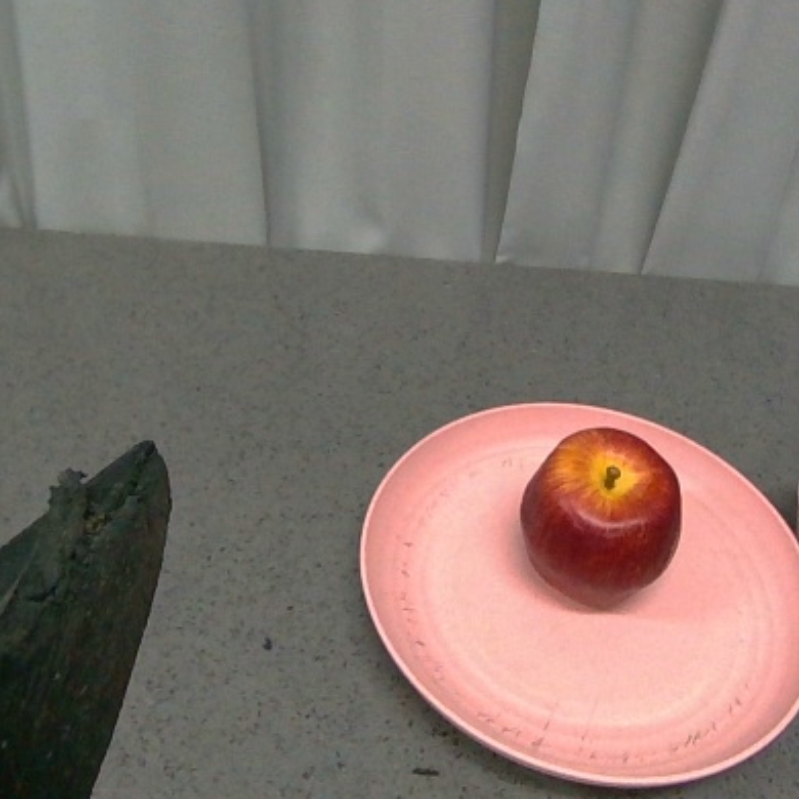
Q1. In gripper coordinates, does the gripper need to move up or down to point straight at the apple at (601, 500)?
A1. down

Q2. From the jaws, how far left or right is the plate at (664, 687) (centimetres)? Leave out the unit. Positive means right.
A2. 10.3

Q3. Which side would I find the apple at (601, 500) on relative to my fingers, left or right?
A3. right

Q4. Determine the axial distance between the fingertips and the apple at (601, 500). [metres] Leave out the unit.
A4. 0.212

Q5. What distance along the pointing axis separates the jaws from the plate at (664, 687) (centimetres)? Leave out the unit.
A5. 16.5

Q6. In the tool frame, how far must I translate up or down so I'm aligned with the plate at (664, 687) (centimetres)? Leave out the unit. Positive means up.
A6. -27.4

